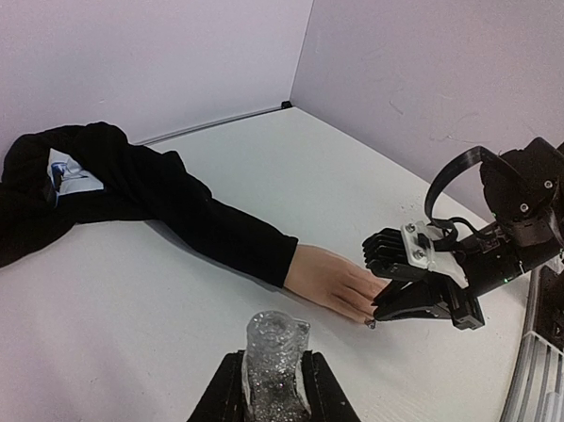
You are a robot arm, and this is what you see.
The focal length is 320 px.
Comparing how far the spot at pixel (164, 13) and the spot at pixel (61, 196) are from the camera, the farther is the spot at pixel (164, 13).
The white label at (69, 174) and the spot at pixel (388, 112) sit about 67.6 centimeters from each other.
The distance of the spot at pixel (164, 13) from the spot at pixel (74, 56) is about 17.8 centimeters.
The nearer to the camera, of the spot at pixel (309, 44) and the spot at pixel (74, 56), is the spot at pixel (74, 56).
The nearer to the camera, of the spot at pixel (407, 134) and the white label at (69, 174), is the white label at (69, 174).
